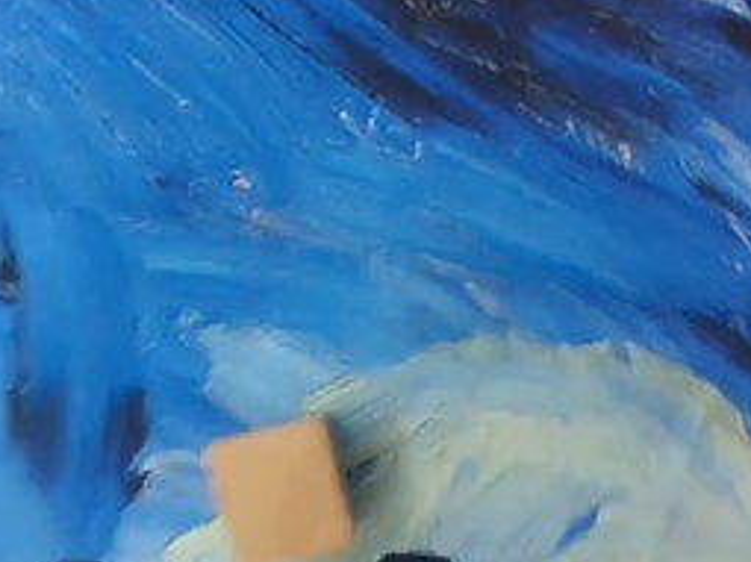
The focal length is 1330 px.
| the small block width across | 31 millimeters |
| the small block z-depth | 320 millimeters |
